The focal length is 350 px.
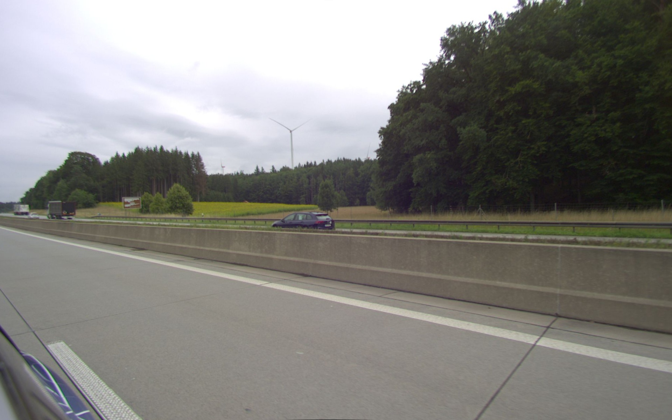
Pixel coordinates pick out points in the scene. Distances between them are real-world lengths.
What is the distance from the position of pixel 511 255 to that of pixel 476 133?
37094 mm

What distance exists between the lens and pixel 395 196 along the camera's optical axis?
73740 millimetres

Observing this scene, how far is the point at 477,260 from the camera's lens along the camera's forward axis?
5.75 metres

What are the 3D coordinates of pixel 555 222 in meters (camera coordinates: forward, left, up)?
(23.87, -15.39, -0.90)

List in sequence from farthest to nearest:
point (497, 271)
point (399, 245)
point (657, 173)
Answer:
point (657, 173) > point (399, 245) > point (497, 271)

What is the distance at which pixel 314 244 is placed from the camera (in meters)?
8.25

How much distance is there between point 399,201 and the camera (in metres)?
71.6

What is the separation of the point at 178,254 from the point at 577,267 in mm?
11949

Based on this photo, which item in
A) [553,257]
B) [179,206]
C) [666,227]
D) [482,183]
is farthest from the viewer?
[179,206]

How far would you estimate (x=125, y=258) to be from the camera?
39.0ft

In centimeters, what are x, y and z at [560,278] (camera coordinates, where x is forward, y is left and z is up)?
(496, -326, -96)

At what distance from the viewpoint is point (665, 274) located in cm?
425

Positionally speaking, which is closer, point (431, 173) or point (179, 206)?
point (431, 173)

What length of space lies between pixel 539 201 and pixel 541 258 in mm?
48264

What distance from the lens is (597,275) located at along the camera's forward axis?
4.69 meters

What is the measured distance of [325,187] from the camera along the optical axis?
2965 inches

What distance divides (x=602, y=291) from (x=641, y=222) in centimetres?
1768

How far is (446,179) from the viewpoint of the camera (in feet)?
162

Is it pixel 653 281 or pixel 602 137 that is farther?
pixel 602 137

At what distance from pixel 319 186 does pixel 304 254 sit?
6772cm

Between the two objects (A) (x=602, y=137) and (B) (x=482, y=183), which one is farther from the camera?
(B) (x=482, y=183)

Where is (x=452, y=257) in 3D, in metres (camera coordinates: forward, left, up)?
(6.03, -2.10, -0.81)

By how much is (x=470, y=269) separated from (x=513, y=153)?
3961 centimetres
